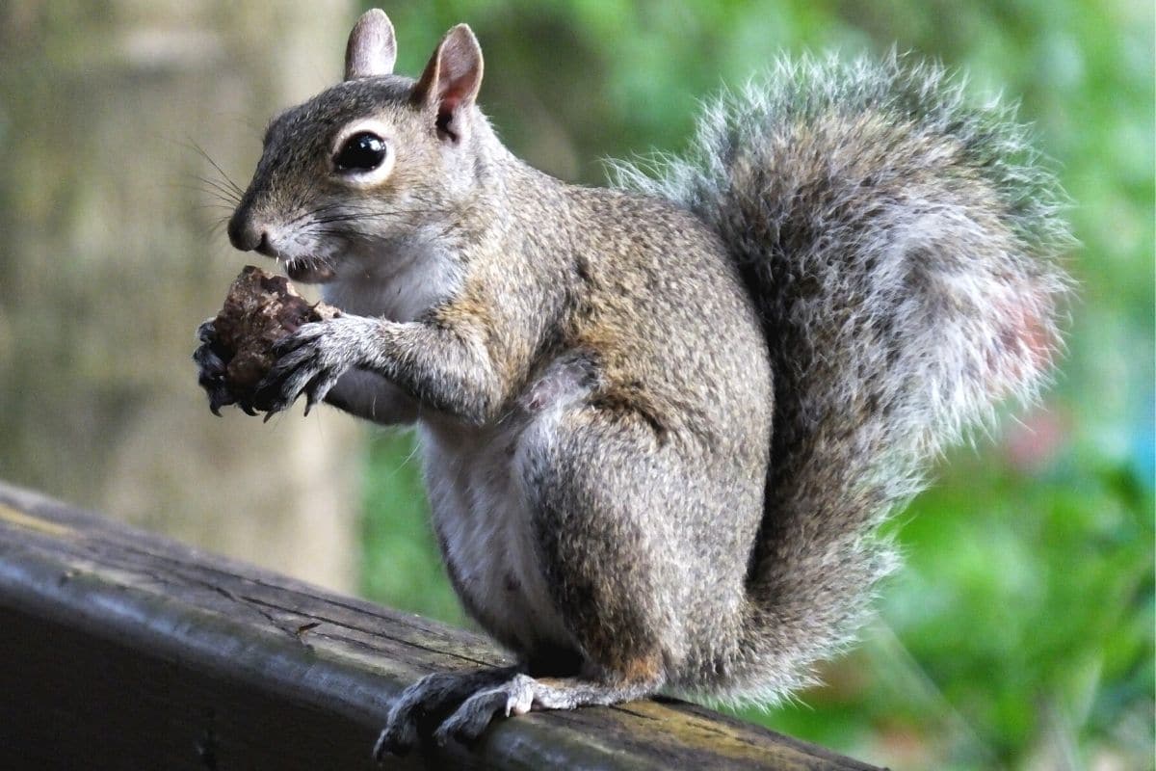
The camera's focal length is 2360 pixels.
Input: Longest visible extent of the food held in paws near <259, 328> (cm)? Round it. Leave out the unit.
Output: 3
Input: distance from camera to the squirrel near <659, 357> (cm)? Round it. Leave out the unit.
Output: 65
